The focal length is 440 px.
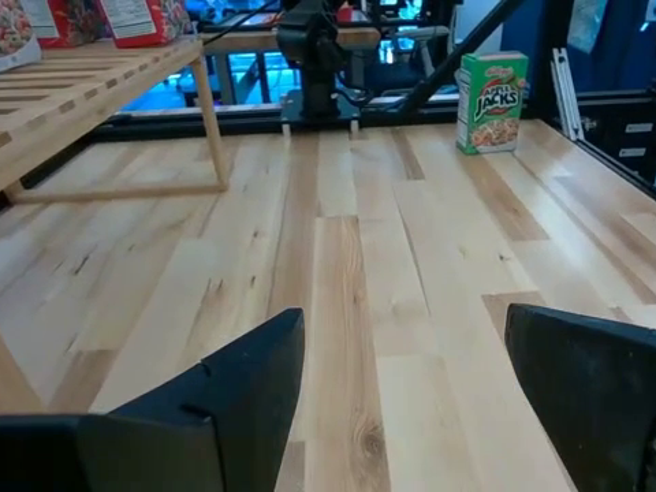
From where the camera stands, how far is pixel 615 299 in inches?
12.57

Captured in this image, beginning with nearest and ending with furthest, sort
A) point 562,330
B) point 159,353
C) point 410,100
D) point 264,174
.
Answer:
point 562,330 < point 159,353 < point 264,174 < point 410,100

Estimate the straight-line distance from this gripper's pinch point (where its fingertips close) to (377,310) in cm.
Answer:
22.9

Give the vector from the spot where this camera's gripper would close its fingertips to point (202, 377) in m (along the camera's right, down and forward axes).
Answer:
(-0.039, 0.000, -0.037)

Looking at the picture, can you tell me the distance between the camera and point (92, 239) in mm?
460

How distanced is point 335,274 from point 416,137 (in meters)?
0.362

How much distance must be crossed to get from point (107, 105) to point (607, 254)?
398mm

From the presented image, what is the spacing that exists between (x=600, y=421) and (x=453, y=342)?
0.240 metres

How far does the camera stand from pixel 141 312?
1.166ft

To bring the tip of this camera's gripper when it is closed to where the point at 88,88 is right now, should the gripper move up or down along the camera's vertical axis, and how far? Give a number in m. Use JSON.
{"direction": "up", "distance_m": 0.107}

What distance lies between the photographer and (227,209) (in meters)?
0.494

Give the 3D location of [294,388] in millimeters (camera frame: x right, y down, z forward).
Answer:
(-7, 30, 94)

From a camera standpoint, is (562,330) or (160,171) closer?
(562,330)

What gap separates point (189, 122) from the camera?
0.735 m

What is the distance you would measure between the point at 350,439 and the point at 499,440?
8.2cm

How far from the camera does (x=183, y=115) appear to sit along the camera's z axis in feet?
2.498

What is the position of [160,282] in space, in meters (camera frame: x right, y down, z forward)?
(-0.141, 0.031, 0.388)

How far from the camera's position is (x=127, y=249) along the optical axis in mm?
437

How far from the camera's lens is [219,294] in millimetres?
367

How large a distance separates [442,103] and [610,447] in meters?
0.730

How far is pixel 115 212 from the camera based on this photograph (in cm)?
50.8

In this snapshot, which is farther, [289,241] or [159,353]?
[289,241]

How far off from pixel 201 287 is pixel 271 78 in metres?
2.549

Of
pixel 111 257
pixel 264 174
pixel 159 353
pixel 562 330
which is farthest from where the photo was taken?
pixel 264 174

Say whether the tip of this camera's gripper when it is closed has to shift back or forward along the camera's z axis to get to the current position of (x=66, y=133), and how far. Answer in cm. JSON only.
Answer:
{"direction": "forward", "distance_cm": 11.6}

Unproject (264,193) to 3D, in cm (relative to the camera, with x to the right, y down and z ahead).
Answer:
(-7.3, -6.2, 52.7)
